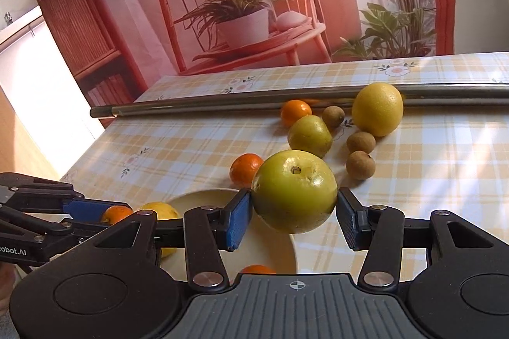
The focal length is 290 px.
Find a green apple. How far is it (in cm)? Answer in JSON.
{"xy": [294, 191], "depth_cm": 12.9}
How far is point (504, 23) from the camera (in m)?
1.044
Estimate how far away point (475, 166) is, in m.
0.240
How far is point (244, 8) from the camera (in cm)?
69.2
